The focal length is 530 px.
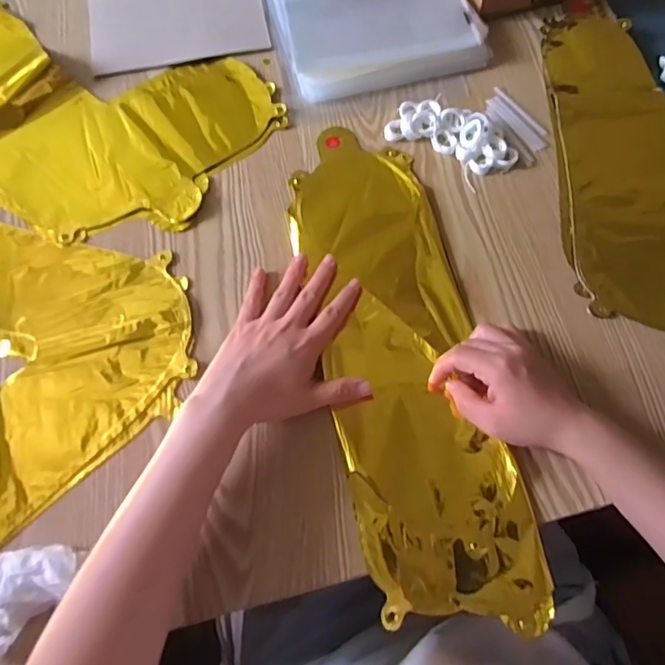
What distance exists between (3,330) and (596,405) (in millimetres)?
506

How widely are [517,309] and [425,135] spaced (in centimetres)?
20.2

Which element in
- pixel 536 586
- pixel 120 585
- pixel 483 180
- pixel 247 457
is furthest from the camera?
pixel 483 180

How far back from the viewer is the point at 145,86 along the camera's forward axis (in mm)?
573

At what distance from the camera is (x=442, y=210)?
1.637ft

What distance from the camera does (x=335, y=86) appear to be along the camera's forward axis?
54.1 cm

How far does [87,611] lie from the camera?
354mm

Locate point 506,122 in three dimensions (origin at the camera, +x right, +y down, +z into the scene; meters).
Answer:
(0.185, -0.222, 0.516)

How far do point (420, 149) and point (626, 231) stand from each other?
22.5 cm

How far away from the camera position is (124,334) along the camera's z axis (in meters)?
0.494

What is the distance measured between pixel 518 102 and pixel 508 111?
22 millimetres

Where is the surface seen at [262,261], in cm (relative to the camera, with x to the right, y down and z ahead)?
(-6.2, -6.9, 50.4)

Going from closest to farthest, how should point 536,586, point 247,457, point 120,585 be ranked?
point 120,585
point 536,586
point 247,457

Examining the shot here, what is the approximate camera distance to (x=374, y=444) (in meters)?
0.446

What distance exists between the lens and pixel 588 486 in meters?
0.423

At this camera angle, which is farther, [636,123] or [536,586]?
[636,123]

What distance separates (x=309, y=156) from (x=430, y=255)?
0.539 feet

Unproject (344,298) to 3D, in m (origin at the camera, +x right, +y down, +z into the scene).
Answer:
(0.013, -0.033, 0.470)

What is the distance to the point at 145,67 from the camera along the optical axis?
1.923 ft

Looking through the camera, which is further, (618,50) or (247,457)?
(618,50)

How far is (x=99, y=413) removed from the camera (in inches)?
18.80

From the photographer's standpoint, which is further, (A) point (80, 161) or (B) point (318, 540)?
(A) point (80, 161)

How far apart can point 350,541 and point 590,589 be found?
29.1 centimetres
